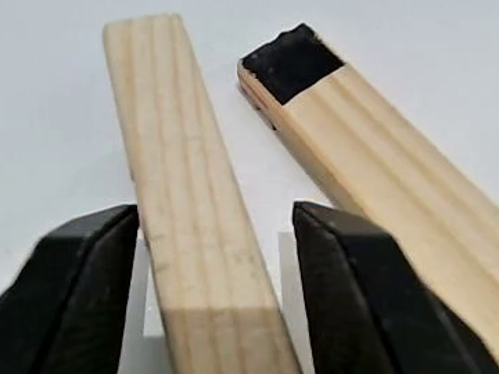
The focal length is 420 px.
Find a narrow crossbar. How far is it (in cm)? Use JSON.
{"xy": [175, 137], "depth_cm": 9.8}
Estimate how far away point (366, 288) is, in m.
0.065
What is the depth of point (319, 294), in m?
0.086
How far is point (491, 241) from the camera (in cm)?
9.5
